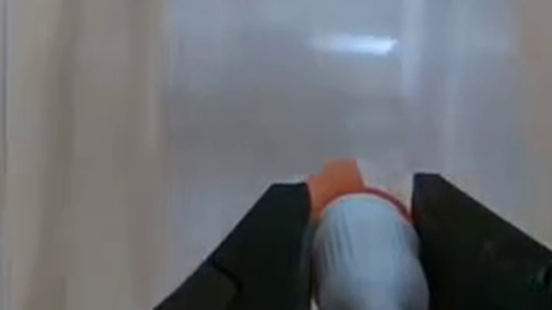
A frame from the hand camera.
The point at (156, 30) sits 23 cm from the camera.
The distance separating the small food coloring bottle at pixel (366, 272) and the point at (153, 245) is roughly 17 cm.
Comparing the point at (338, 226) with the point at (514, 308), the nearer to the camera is the point at (514, 308).
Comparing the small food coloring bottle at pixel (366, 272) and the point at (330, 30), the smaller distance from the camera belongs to the small food coloring bottle at pixel (366, 272).
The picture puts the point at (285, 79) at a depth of 24 cm.
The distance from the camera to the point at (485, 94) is 24 cm.
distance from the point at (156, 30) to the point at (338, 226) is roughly 16 cm
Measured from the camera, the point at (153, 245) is 24 cm away.
